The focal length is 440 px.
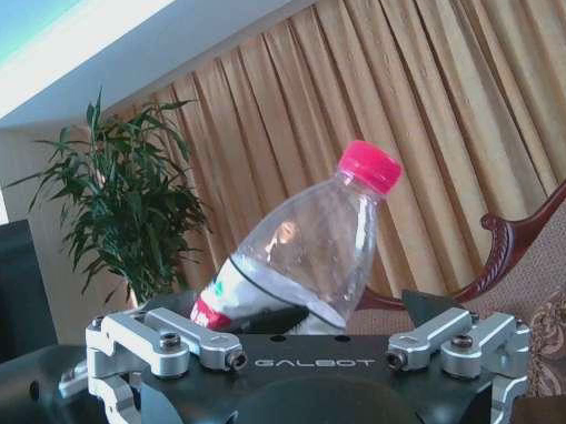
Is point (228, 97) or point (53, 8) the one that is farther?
point (228, 97)

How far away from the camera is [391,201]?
2271 millimetres

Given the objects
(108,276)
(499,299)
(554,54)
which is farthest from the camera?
(108,276)

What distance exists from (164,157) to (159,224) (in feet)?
1.324

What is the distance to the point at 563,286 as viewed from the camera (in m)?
1.380

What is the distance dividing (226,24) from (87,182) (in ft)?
3.581

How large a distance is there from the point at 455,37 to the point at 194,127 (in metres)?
1.628

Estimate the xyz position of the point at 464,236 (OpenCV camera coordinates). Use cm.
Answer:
(90.2, 12.4, 217.3)

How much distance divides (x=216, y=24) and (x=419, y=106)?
1142 mm

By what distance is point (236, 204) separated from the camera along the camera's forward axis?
2728 mm

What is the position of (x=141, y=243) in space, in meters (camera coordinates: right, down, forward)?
(-0.671, 0.150, 2.071)

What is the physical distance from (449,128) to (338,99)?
2.019ft

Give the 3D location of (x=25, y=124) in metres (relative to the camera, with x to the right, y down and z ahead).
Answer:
(-1.590, -0.539, 2.635)

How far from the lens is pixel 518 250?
5.279 ft

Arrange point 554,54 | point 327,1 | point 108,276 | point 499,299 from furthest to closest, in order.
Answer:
point 108,276 > point 327,1 > point 554,54 > point 499,299

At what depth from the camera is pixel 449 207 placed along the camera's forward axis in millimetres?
2189

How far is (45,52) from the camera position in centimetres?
223.7

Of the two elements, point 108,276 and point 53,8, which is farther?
point 108,276

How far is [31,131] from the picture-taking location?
2755 millimetres

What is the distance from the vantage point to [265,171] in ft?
8.630

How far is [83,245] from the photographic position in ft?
7.814

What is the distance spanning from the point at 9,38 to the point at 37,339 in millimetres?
1545

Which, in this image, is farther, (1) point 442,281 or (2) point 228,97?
(2) point 228,97
